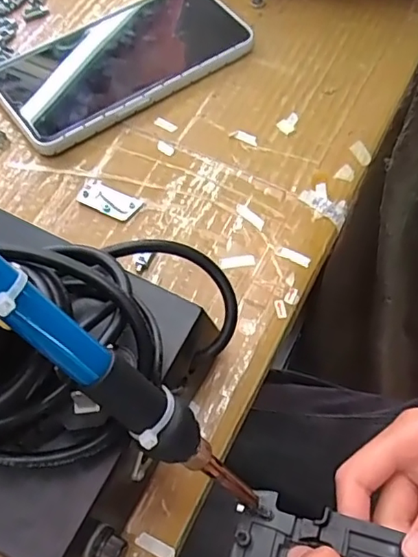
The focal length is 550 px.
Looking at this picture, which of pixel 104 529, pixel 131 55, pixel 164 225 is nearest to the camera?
pixel 104 529

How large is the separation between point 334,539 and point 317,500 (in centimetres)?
22.3

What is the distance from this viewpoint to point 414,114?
1.609ft

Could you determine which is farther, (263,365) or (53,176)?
(53,176)

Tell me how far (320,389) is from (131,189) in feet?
0.93

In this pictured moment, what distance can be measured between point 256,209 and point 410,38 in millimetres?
184

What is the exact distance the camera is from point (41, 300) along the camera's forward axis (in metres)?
0.16

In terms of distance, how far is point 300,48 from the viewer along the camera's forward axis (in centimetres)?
38.1

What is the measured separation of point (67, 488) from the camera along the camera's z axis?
20.1 cm

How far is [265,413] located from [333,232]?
0.20 metres

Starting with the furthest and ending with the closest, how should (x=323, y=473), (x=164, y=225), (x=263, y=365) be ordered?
(x=323, y=473) > (x=164, y=225) > (x=263, y=365)

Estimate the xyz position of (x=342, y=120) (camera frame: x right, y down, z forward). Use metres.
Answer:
(0.085, -0.101, 0.357)

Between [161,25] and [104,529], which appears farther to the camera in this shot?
[161,25]

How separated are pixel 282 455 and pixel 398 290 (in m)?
0.29

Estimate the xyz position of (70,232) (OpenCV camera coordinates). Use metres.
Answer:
(-0.079, -0.026, 0.309)

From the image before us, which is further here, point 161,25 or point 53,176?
point 161,25

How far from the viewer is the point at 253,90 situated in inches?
14.39

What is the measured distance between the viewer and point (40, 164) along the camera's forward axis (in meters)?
0.33

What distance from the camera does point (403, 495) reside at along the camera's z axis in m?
0.26

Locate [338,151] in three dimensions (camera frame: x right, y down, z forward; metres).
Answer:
(0.080, -0.079, 0.346)

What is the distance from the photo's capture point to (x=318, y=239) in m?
0.32

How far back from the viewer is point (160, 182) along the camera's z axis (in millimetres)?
329

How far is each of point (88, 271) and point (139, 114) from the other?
0.18 metres
